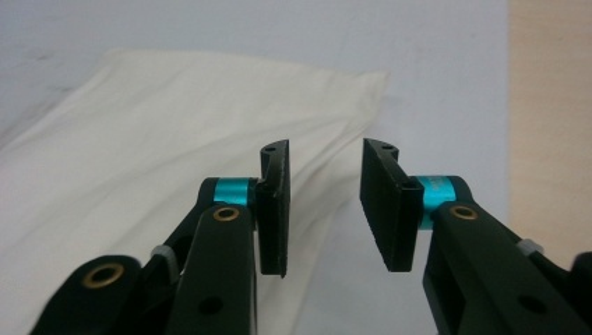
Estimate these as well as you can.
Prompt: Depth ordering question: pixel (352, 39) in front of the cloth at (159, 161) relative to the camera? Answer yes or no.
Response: No.

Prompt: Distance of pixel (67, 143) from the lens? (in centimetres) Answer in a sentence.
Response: From the viewpoint of this photo, pixel (67, 143) is 23.2 centimetres away.

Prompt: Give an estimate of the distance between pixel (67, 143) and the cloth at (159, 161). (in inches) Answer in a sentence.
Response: The vector from pixel (67, 143) to the cloth at (159, 161) has a length of 3.4 inches.

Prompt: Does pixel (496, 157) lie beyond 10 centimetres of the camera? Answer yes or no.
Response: Yes.

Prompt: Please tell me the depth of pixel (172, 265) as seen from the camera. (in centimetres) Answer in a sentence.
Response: Pixel (172, 265) sits 6.8 centimetres from the camera.

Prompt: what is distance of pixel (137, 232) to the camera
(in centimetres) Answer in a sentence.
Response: From the lens, pixel (137, 232) is about 18.2 centimetres away.

